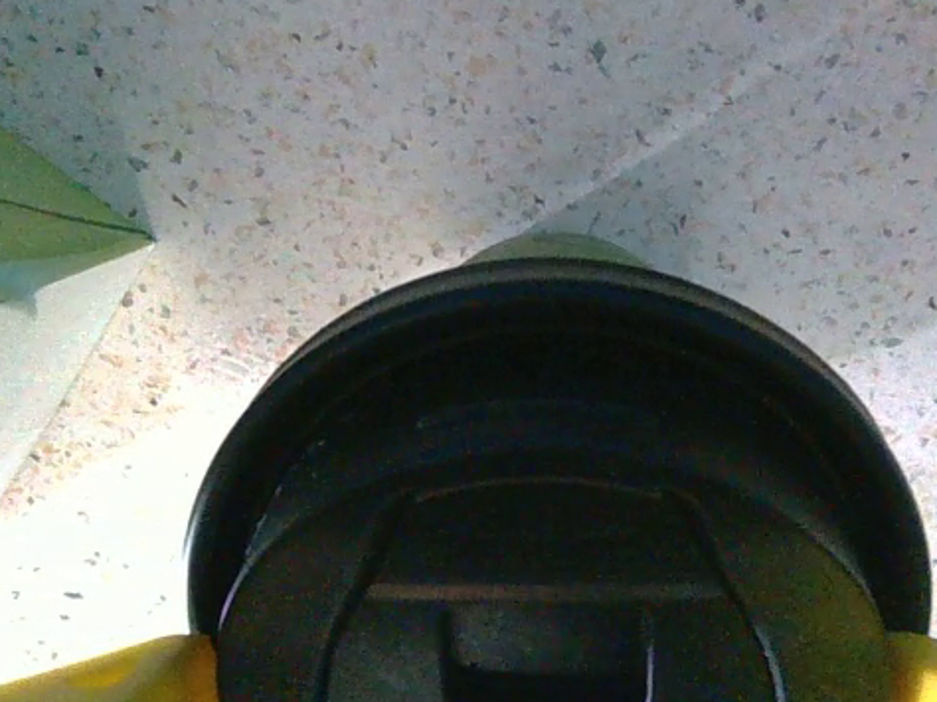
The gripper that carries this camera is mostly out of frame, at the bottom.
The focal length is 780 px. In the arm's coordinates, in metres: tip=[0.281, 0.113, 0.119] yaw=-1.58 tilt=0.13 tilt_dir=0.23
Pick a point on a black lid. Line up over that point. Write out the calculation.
Black lid: at (556, 546)
Going straight down, the gripper lands at: (534, 673)
Gap right in the picture ≈ 0.003 m
Gap up in the picture ≈ 0.024 m
Picture right, in the arm's axes = (cos(yaw), sin(yaw)) = (cos(-1.58), sin(-1.58)) = (-0.009, -1.000)
Picture up, in the arm's axes = (-sin(yaw), cos(yaw)) = (1.000, -0.009)
Move = gap right · picture right + gap up · picture up = 0.003 · (-0.009, -1.000) + 0.024 · (1.000, -0.009) = (0.024, -0.003) m
Goal = tip + move = (0.281, 0.113) + (0.024, -0.003) = (0.305, 0.110) m
Distance to move = √(0.024² + (-0.003)²) = 0.024 m
Lined up before the move (within 0.02 m)? 0.024 ≥ 0.02, so no
